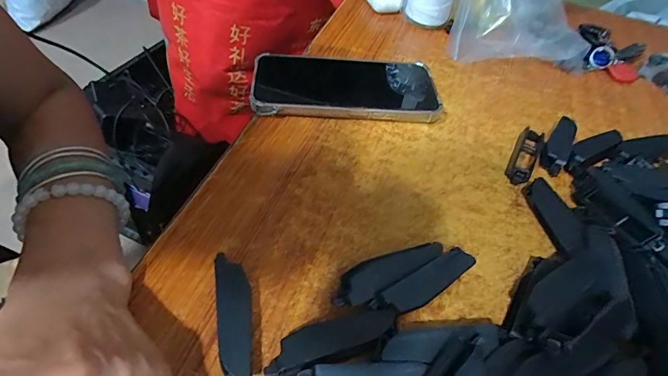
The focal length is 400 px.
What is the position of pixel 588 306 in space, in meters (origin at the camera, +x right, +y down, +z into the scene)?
(0.133, 0.062, 0.207)

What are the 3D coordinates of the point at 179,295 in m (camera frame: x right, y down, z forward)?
(-0.088, 0.061, 0.226)

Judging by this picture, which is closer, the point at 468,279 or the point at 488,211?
the point at 468,279

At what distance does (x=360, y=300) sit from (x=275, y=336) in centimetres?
5.1

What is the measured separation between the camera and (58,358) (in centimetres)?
14.1

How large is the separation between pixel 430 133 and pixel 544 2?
322mm

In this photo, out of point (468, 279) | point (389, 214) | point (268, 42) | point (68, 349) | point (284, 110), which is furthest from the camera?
point (268, 42)

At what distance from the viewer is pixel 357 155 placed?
0.320 metres

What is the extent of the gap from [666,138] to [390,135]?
0.836ft

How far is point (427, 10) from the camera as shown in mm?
462

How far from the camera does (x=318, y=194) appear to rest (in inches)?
11.28

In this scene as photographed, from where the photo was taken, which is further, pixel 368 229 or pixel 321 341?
pixel 368 229

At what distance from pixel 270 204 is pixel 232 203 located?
0.087ft

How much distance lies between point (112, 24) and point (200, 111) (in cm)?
150.6

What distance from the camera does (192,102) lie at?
0.668m

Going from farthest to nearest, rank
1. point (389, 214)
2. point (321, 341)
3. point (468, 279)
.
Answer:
point (389, 214) > point (468, 279) > point (321, 341)

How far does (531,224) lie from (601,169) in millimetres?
84

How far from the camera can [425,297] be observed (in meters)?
0.227

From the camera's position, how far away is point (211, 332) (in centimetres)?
21.4

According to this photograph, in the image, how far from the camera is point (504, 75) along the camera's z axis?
0.429 meters

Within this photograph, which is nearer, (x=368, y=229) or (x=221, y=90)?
(x=368, y=229)

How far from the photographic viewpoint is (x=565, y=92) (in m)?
0.423

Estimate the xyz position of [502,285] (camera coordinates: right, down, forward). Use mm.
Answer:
(109, 63, 255)
